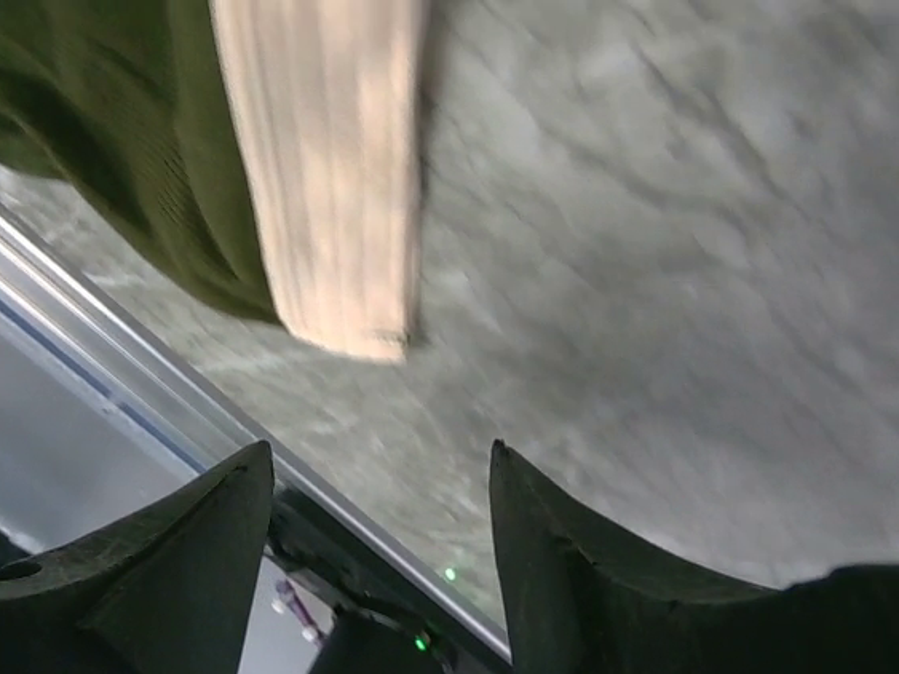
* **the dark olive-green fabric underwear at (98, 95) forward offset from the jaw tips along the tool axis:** 8.5 cm
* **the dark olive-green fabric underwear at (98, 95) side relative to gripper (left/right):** left
